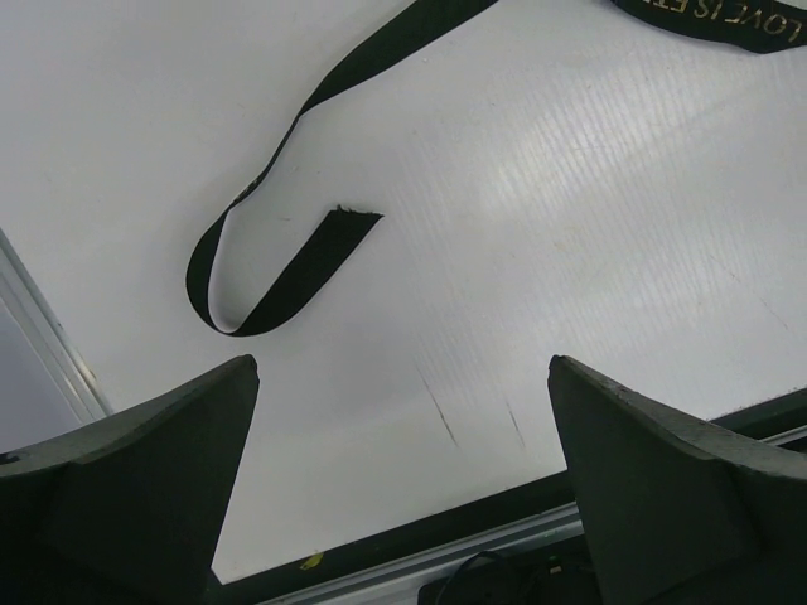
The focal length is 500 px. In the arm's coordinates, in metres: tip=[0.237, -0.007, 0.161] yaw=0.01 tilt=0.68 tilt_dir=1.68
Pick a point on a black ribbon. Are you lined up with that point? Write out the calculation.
Black ribbon: pixel (763, 25)
Going straight down, the gripper lands at: (426, 286)
Offset right in the image ~ 0.168 m
Offset up in the image ~ 0.134 m
Image right, in the arm's axes = (cos(yaw), sin(yaw)) = (cos(0.01), sin(0.01)) = (1.000, 0.010)
Image up, in the arm's axes = (-sin(yaw), cos(yaw)) = (-0.010, 1.000)
Move = offset right * image right + offset up * image up = 0.168 * (1.000, 0.010) + 0.134 * (-0.010, 1.000) = (0.167, 0.136) m
New position = tip + move = (0.237, -0.007) + (0.167, 0.136) = (0.404, 0.129) m
Distance to move = sqrt(0.167**2 + 0.136**2) = 0.215 m
Lined up (within 0.02 m)? 0.215 >= 0.02, so no
